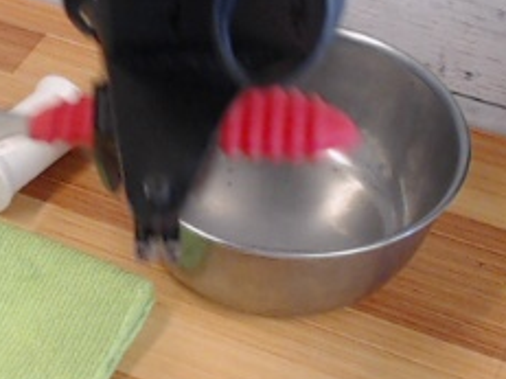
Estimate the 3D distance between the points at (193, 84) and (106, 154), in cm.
3.1
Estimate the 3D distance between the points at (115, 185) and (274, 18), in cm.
7.1
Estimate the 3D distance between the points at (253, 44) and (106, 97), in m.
0.037
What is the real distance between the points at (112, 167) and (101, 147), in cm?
1.1
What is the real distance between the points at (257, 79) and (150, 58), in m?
0.023
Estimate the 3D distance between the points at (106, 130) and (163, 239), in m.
0.028
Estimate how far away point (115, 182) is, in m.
0.320
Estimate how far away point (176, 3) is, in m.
0.262
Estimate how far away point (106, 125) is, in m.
0.294
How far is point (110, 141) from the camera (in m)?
0.295
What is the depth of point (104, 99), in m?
0.297
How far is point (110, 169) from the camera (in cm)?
30.9
